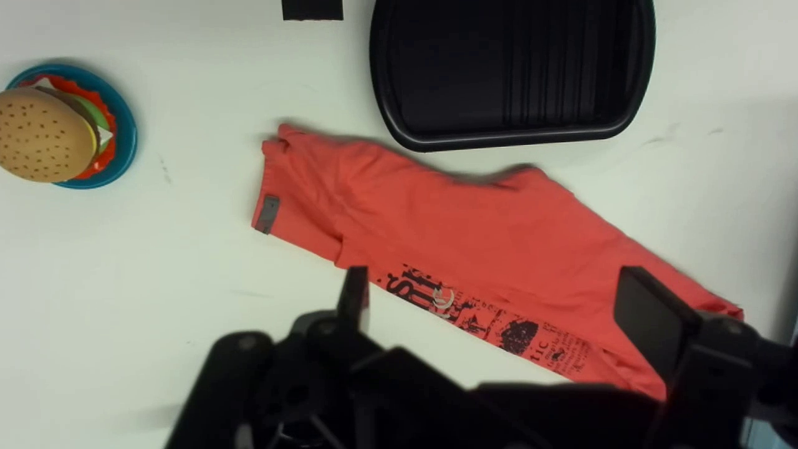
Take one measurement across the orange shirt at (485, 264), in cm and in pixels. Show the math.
Actual size ~ 17.0 cm
Endpoints: (456, 325), (533, 168)
Apparent size = sqrt((533 - 456)**2 + (325 - 168)**2) = 175 px
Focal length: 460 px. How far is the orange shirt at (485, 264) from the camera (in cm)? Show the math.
Distance from the camera = focal length * actual size / apparent size = 460 * 17.0 / 175 = 44.7 cm
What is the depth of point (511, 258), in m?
0.44
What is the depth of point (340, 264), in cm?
43.1
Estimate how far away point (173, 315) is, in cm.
43.8
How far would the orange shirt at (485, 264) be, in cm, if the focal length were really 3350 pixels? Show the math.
Distance from the camera = focal length * actual size / apparent size = 3350 * 17.0 / 175 = 325.4 cm
